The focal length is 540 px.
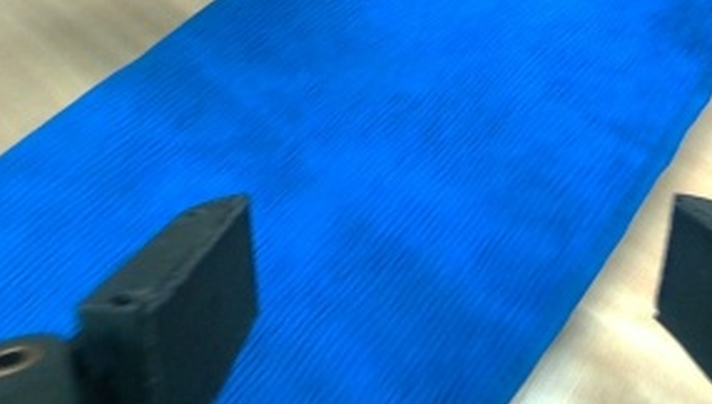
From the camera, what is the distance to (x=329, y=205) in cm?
14.8

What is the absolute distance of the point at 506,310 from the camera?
0.129m

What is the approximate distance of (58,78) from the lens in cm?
20.2

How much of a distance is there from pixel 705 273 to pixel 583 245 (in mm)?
55

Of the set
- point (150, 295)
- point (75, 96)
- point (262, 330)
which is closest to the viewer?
point (150, 295)

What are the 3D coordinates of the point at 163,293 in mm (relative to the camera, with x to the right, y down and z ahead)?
(-23, 11, 67)

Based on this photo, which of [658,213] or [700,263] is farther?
[658,213]

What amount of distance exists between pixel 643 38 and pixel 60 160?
17.7cm

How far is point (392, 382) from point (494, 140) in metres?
0.071

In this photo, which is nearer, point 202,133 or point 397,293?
point 397,293

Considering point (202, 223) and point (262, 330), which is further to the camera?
point (262, 330)

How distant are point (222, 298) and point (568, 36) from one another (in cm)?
13.5

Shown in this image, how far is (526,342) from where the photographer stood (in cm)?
12.4

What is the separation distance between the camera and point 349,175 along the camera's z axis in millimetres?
152

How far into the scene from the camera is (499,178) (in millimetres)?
145

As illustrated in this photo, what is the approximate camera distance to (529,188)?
141mm

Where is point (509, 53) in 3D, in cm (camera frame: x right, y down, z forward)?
(4.8, -4.6, 16.4)

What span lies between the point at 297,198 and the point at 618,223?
0.279ft

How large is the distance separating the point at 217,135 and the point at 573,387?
11.9 cm

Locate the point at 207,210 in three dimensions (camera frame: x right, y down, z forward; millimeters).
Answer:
(-24, 1, 91)

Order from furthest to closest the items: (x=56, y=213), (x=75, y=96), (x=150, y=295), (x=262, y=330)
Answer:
(x=75, y=96)
(x=56, y=213)
(x=262, y=330)
(x=150, y=295)

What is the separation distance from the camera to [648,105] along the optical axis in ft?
0.475

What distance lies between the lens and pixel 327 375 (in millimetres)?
125
